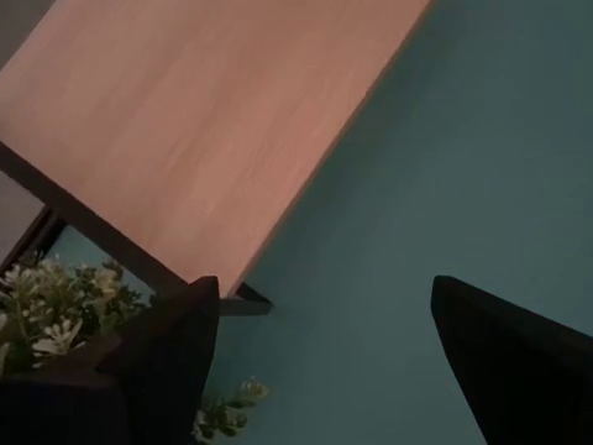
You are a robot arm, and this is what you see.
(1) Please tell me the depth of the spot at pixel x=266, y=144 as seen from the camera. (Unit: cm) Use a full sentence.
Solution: The z-distance from the camera to the spot at pixel x=266, y=144 is 21.4 cm.
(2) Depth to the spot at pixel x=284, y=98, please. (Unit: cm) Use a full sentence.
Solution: From where the picture was taken, the spot at pixel x=284, y=98 is about 21.8 cm away.
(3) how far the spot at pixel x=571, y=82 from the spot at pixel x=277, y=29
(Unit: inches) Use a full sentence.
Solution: The distance of the spot at pixel x=571, y=82 from the spot at pixel x=277, y=29 is about 11.2 in.
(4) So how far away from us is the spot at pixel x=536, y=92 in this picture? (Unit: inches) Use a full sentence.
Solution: From where the picture was taken, the spot at pixel x=536, y=92 is about 14.1 in away.
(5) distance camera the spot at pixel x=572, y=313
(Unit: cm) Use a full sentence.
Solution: In camera coordinates, the spot at pixel x=572, y=313 has a depth of 32.1 cm.
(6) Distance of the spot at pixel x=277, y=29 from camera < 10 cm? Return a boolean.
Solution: False
